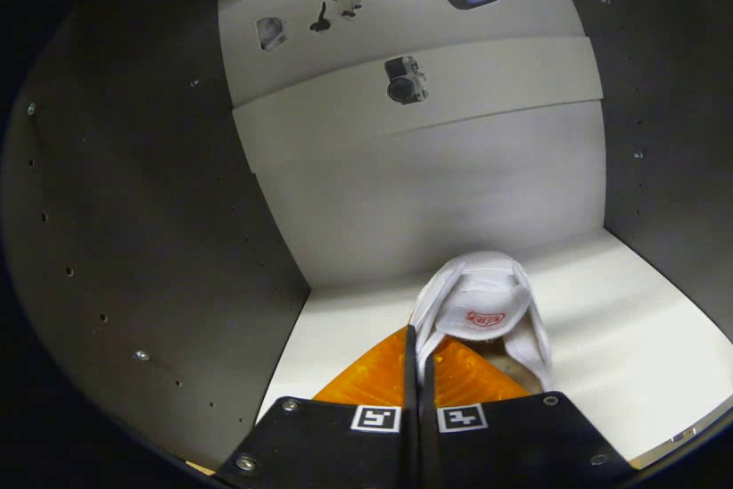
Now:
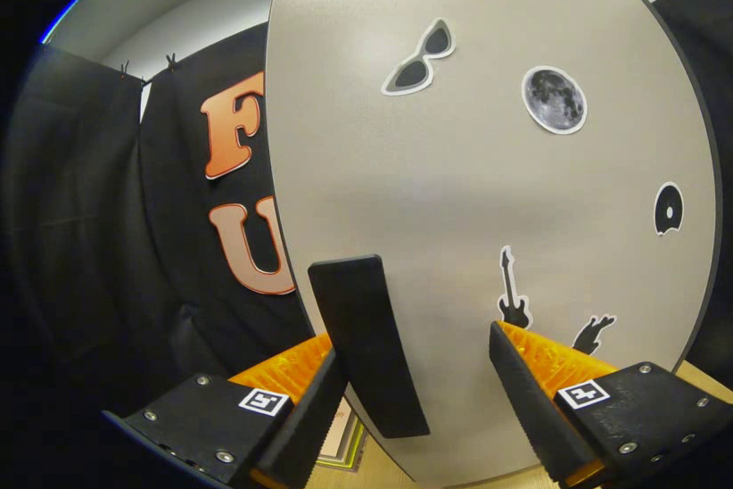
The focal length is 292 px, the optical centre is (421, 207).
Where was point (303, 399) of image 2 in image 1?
on the gripper
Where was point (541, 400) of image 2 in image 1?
on the gripper
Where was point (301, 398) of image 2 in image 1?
on the gripper
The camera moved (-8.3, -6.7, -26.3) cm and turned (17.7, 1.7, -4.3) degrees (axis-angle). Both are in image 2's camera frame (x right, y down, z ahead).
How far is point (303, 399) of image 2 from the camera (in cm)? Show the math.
Same point in image 1: it moves with the camera, so can't triangulate
Depth ≈ 7.5 cm
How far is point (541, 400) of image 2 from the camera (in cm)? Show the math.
Same point in image 1: it moves with the camera, so can't triangulate
Depth ≈ 7.2 cm
